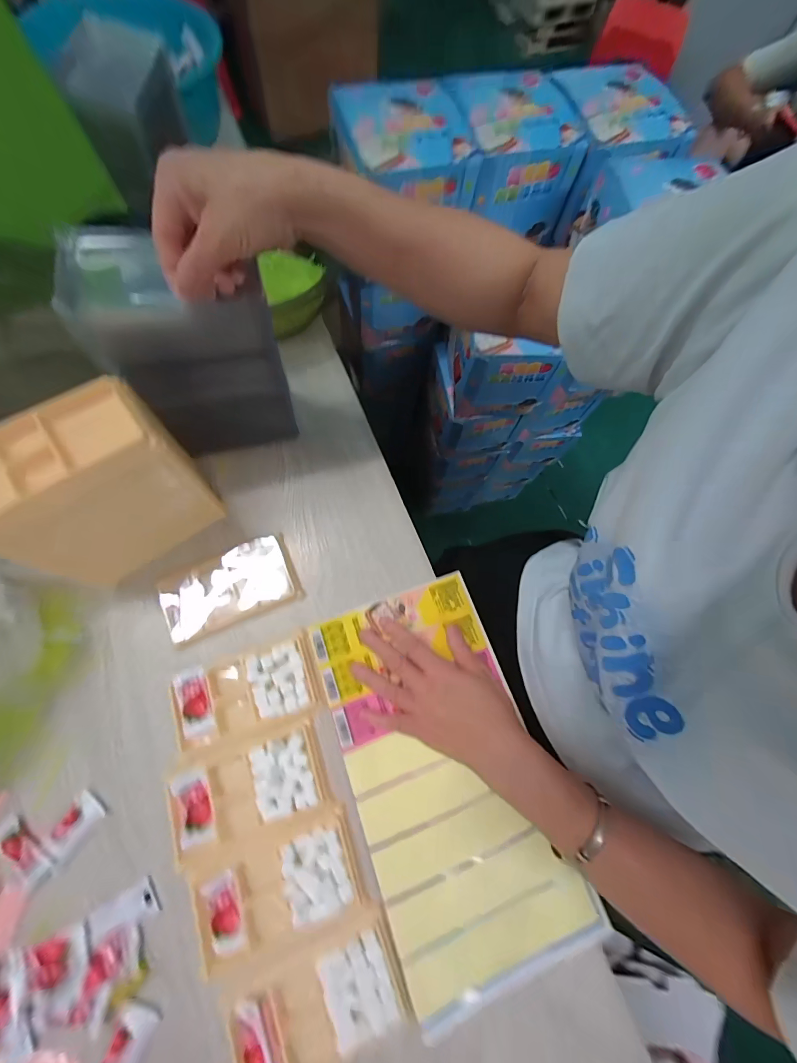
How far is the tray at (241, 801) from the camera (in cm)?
33.0
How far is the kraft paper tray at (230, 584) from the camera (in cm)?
39.2
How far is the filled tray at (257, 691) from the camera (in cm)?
35.7
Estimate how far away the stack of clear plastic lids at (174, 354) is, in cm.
36.6
